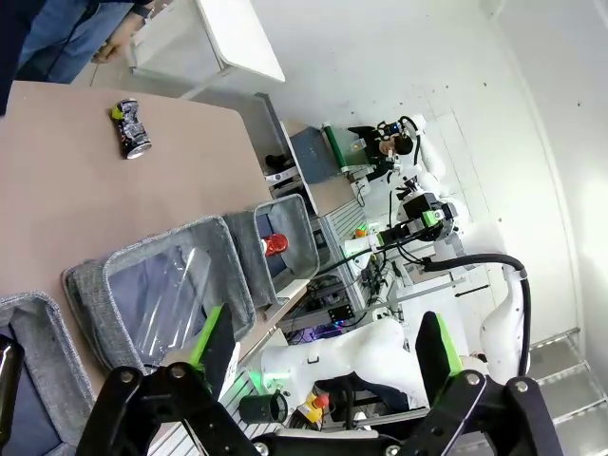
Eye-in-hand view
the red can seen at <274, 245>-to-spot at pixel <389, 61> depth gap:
213.0 centimeters
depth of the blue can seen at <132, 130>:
54.8 centimeters
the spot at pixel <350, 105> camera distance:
326.7 centimeters
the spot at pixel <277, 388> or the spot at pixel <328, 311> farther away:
The spot at pixel <328, 311>
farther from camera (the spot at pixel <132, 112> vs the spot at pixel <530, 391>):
The spot at pixel <132, 112>
